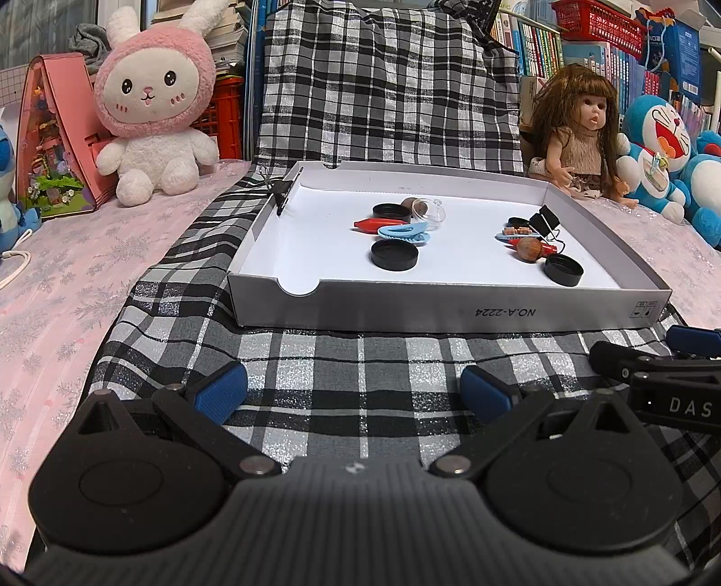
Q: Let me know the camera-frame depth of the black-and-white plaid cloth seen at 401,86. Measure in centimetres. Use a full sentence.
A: From the viewpoint of this photo, the black-and-white plaid cloth seen at 401,86 is 41.9 centimetres away.
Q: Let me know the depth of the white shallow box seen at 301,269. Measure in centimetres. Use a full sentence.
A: From the viewpoint of this photo, the white shallow box seen at 301,269 is 22.1 centimetres away.
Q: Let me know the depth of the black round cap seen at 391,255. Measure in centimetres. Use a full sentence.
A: From the viewpoint of this photo, the black round cap seen at 391,255 is 22.9 centimetres away.
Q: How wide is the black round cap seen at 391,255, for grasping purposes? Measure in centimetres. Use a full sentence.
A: The real width of the black round cap seen at 391,255 is roughly 3.3 centimetres.
